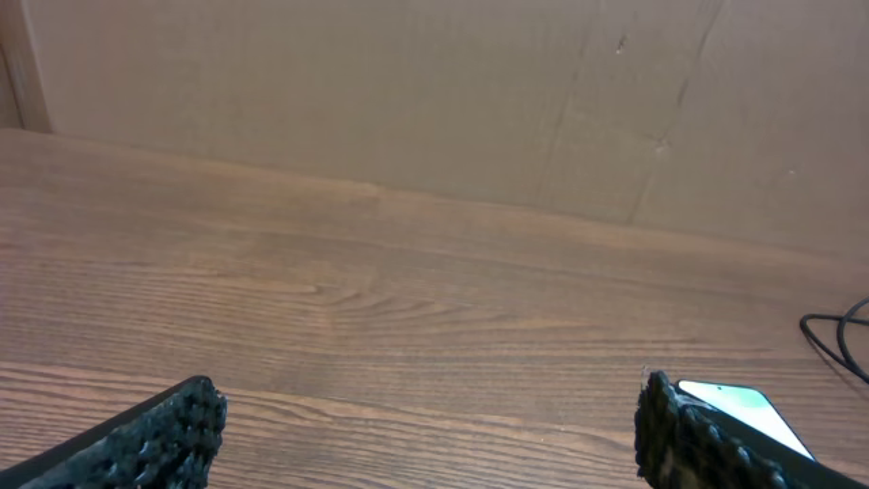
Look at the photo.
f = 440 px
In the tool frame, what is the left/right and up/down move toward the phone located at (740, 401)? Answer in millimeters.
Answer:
right by 242 millimetres / down by 192 millimetres
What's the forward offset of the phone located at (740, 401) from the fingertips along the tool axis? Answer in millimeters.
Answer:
~187 millimetres
